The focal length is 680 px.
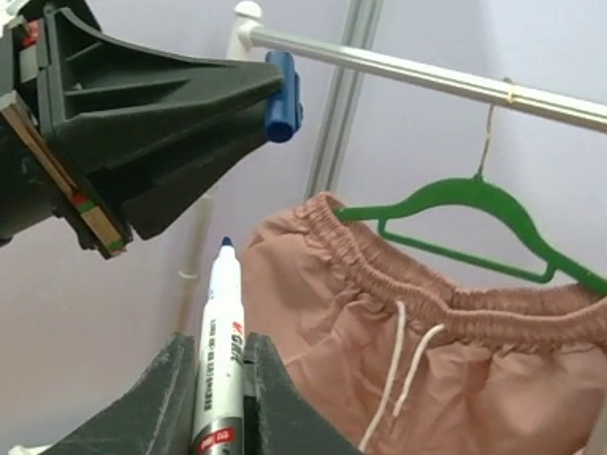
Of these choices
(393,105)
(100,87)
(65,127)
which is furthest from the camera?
(393,105)

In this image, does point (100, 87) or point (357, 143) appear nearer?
point (100, 87)

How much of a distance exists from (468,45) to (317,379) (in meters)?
0.466

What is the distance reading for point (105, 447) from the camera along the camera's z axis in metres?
0.081

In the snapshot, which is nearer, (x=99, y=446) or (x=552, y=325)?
(x=99, y=446)

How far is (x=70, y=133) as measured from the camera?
0.232m

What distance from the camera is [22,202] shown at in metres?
0.266

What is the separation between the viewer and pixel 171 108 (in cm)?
23.8

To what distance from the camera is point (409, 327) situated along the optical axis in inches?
23.35

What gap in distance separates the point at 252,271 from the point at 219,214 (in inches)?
10.46

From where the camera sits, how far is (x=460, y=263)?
23.23 inches

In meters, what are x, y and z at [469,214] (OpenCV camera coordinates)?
(0.138, -0.010, 0.583)

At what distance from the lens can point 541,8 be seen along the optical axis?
79.0 cm

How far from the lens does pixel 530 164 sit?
2.569 ft

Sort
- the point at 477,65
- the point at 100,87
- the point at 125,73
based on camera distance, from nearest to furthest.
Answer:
the point at 100,87
the point at 125,73
the point at 477,65

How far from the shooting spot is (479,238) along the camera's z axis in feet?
1.905

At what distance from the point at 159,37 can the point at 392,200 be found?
367 mm

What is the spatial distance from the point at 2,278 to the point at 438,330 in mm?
481

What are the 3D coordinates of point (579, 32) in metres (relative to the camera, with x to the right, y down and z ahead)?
(0.292, -0.207, 0.759)

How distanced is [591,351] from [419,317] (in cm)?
13.5

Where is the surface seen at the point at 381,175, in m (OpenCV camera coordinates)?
(0.104, -0.070, 0.946)

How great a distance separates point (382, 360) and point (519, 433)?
126 millimetres

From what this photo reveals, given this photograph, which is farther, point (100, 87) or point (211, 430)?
point (100, 87)
